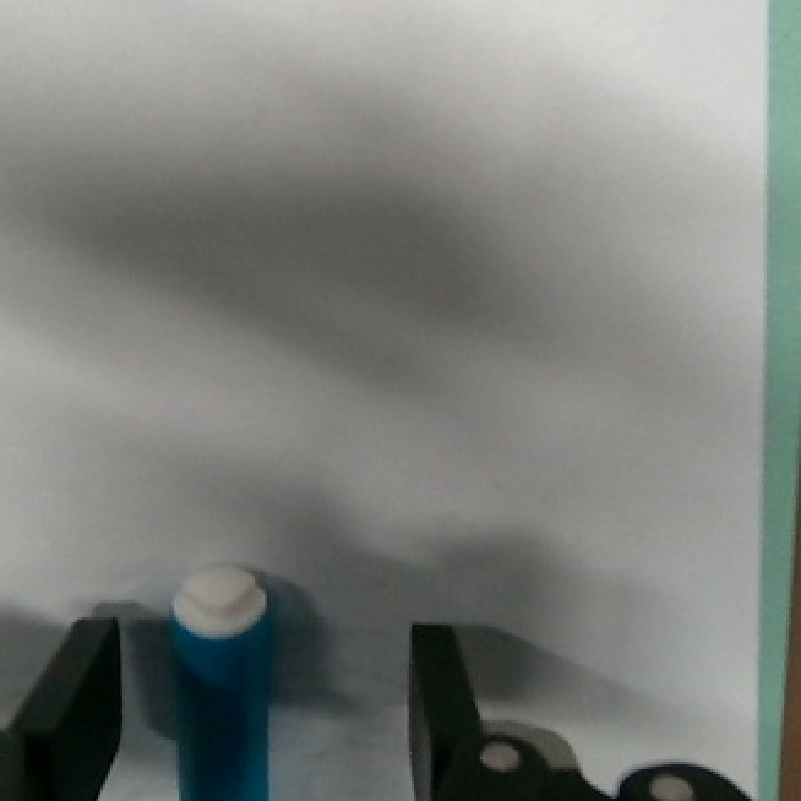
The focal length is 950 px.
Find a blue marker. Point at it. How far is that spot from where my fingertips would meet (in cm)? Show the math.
Where the fingertips would meet: at (269, 677), depth: about 16.4 cm
Blue marker: at (219, 608), depth: about 15.1 cm
Ahead = object depth - fingertip depth = 15.1 - 16.4 = -1.3 cm
Right of the fingertips: about -0.7 cm
Down from the fingertips: about -1.6 cm
Total distance = sqrt(ahead^2 + right^2 + down^2) = sqrt((-1.3)^2 + (-0.7)^2 + (-1.6)^2) = 2.2 cm
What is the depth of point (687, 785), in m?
0.11
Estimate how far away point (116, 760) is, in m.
0.17
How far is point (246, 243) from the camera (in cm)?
14.7
